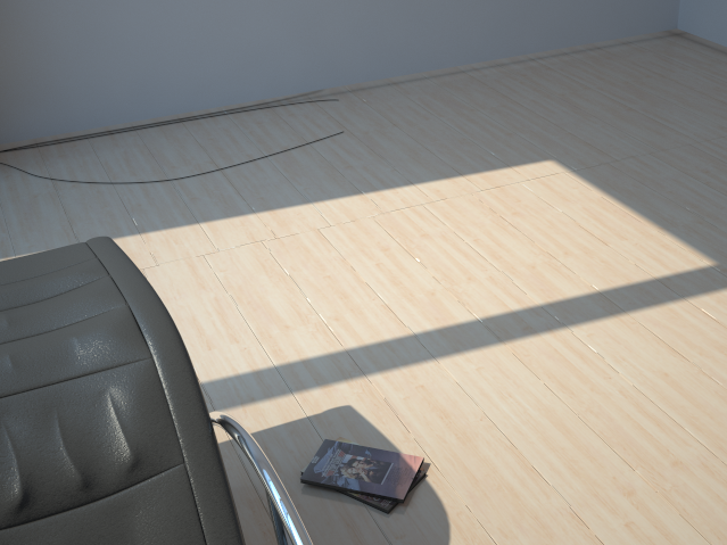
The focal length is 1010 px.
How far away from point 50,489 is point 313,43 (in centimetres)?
397

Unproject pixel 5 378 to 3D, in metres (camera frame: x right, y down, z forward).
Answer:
(-0.78, 0.23, 2.26)

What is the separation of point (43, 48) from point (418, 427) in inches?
123

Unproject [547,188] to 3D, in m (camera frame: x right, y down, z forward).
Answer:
(0.85, -0.39, 4.61)

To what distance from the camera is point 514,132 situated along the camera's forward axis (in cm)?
523

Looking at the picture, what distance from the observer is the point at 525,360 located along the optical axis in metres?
3.39

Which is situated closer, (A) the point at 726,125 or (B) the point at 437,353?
(B) the point at 437,353

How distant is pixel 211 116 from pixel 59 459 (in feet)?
12.1

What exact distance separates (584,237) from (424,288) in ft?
2.55

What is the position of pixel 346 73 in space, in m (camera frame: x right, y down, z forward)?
(-0.10, -1.15, 5.85)

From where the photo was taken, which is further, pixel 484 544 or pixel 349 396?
pixel 349 396

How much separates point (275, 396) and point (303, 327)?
423 mm

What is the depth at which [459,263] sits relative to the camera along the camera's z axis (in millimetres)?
4013

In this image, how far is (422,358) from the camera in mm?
3434

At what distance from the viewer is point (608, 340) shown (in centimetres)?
347

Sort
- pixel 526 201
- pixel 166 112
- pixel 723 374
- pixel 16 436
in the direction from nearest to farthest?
1. pixel 16 436
2. pixel 723 374
3. pixel 526 201
4. pixel 166 112

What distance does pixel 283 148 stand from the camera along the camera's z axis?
517 centimetres

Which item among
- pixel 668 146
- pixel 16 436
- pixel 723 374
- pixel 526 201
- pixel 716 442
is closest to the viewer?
pixel 16 436

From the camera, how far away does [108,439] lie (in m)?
2.20

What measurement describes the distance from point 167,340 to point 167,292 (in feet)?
5.32

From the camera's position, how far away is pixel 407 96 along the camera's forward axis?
580 cm

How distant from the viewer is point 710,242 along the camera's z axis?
4.06 metres
